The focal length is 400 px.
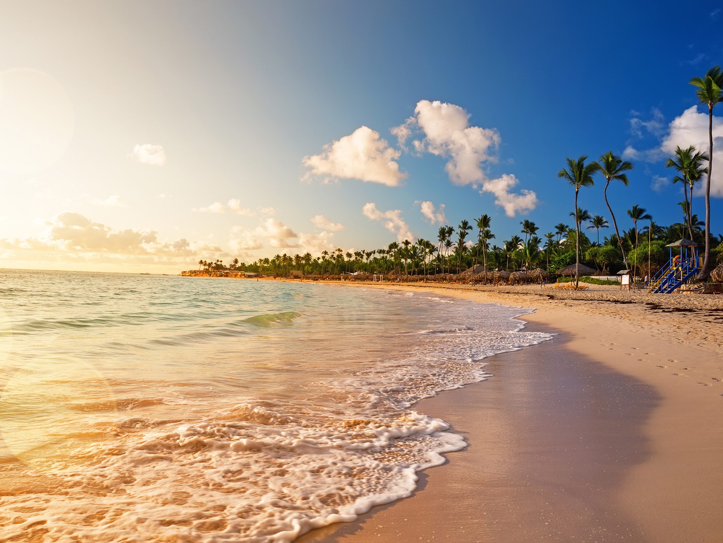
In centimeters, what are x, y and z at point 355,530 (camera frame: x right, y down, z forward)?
(-4, 151, 231)

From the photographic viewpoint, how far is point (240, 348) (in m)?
9.22

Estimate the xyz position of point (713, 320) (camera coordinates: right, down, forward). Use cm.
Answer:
(1040, 146, 1214)

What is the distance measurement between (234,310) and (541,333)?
14916 mm

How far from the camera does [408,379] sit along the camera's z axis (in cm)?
611

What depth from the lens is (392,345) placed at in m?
9.36

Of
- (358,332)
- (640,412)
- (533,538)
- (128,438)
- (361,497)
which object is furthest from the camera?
(358,332)

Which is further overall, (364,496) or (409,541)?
(364,496)

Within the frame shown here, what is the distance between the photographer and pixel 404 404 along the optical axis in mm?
4849

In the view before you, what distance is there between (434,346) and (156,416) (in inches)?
250

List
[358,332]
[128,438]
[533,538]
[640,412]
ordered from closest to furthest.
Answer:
[533,538] < [128,438] < [640,412] < [358,332]

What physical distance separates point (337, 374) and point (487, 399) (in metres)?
2.43

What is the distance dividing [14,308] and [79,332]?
347 inches

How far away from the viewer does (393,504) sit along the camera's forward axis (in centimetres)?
258

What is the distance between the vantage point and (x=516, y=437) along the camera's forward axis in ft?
12.2

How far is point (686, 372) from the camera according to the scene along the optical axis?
603 centimetres

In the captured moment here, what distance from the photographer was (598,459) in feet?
10.5

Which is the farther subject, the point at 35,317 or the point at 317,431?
the point at 35,317

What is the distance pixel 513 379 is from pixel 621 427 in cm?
206

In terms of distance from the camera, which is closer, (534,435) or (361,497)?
(361,497)

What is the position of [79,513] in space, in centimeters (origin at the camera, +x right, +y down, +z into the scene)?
(-173, 148, 236)

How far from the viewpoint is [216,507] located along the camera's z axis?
8.14ft

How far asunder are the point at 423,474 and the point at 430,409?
166 cm
